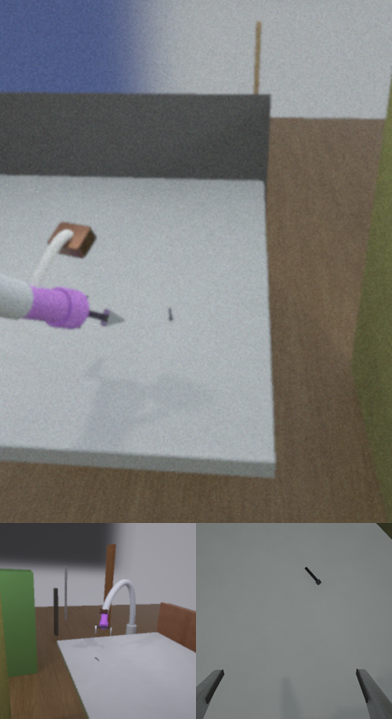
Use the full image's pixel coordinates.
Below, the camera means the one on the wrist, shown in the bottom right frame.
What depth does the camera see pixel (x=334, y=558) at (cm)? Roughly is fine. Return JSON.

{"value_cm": 32}

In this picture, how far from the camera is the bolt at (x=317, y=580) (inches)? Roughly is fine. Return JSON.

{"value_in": 11}

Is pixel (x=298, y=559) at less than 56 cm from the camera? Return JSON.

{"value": true}

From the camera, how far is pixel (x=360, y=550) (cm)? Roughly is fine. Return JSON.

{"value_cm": 33}

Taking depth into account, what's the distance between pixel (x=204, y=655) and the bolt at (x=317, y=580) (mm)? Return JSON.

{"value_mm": 183}

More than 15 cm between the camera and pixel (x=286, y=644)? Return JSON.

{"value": true}

